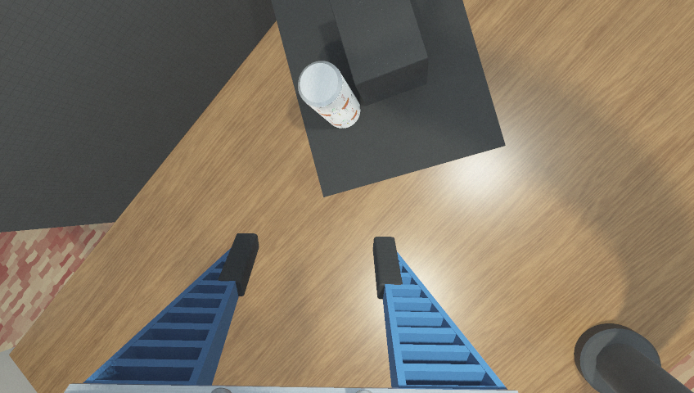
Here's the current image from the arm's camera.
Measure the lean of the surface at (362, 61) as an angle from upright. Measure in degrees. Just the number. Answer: 90
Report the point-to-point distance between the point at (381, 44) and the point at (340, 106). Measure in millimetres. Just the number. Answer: 89
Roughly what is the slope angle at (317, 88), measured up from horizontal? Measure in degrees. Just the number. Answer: 0
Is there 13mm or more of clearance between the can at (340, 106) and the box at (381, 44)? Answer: nope
